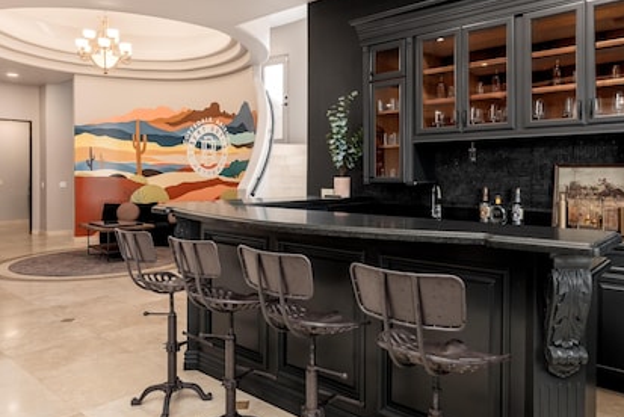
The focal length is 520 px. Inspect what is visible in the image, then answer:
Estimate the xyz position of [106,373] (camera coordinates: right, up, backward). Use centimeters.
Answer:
(-141, -113, -380)

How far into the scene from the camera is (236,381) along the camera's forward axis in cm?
279

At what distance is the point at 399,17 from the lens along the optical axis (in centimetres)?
420

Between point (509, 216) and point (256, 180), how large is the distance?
366cm

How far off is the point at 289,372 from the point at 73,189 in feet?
29.7

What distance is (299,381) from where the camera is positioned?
3111mm

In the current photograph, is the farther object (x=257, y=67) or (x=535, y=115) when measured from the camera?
(x=257, y=67)

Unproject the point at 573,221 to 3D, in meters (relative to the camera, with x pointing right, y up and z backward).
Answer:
(1.90, -0.09, -3.63)

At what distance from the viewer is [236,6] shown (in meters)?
5.68

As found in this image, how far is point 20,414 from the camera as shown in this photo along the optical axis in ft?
10.5

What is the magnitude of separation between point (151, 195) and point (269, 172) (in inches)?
164

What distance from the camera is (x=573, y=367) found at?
204 cm

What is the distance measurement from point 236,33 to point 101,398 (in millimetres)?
4763

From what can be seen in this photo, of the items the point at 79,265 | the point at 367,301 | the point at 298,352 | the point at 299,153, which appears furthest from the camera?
the point at 79,265

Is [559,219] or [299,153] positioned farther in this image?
[299,153]

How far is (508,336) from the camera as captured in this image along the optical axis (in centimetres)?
215

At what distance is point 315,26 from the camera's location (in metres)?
5.50

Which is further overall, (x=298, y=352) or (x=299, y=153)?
(x=299, y=153)

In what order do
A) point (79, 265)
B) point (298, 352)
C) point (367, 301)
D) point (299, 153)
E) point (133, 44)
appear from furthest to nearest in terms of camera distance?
point (133, 44)
point (79, 265)
point (299, 153)
point (298, 352)
point (367, 301)

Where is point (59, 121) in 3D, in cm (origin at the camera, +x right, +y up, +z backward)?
(-518, 182, -1097)

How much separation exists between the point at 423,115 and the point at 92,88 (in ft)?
26.2

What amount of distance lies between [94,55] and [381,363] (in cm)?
736

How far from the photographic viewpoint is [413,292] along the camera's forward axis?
180 centimetres
